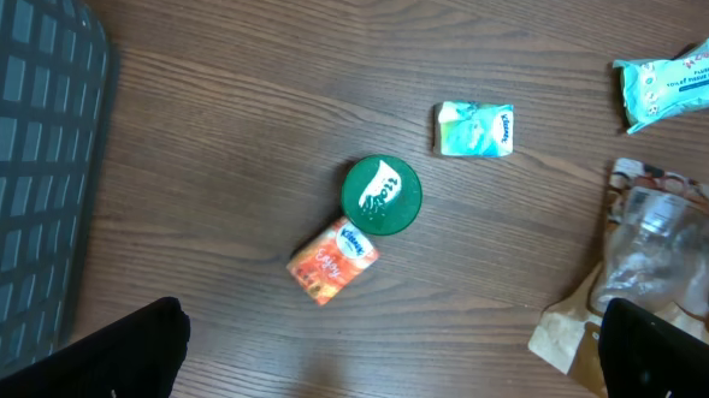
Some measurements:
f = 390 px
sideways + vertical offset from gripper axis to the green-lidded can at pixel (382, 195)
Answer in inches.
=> Move 0.2 in right and 2.8 in down.
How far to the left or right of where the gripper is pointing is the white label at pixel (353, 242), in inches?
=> Close to 0.9 in left.
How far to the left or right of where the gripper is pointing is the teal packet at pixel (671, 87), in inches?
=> Close to 11.7 in right.
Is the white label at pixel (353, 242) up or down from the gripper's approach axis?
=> Move down.
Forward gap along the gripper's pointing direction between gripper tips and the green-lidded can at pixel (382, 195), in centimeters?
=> That'd be 20.1 cm.
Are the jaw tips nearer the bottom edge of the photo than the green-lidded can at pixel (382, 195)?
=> Yes.
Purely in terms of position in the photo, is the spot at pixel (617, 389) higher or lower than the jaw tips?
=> In the photo, the spot at pixel (617, 389) appears lower than the jaw tips.
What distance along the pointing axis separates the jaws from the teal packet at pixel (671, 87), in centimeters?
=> Looks like 32.3 cm.
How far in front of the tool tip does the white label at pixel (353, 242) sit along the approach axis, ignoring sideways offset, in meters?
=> I'd say 0.233 m.
